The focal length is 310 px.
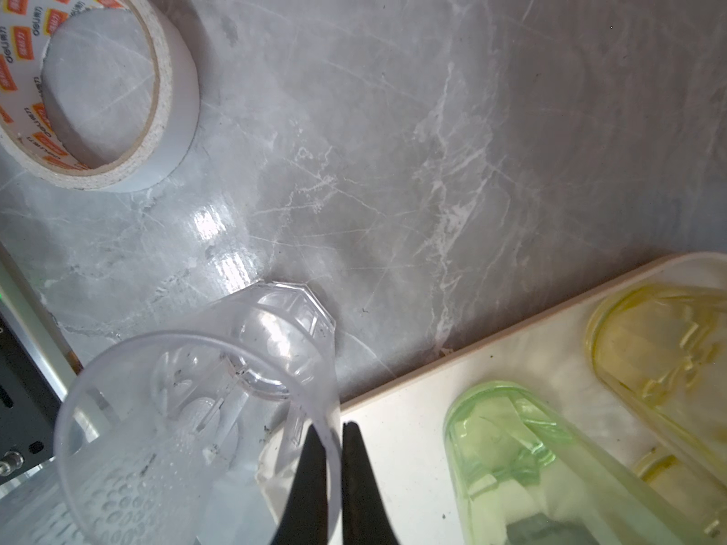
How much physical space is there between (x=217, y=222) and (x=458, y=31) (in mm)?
149

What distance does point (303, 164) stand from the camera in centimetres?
15.5

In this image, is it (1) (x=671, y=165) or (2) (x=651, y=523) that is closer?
(2) (x=651, y=523)

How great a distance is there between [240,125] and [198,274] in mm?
78

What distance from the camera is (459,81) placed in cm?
15.0

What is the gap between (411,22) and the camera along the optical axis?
0.473 feet

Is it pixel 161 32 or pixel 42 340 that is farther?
pixel 42 340

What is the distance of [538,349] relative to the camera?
174 millimetres

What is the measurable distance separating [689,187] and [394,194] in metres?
0.14

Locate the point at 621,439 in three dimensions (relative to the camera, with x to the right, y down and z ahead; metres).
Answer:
(0.143, 0.087, 0.185)

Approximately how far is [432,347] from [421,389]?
24 mm

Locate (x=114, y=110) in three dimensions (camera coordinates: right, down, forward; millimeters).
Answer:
(-129, -79, 147)

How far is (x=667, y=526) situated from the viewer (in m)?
0.10

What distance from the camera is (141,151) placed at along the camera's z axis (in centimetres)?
12.9

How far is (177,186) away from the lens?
0.510 feet

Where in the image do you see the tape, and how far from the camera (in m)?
(85, 89), 0.145 m

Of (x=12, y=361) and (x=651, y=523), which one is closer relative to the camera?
(x=651, y=523)

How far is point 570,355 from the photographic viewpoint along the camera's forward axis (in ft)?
0.57
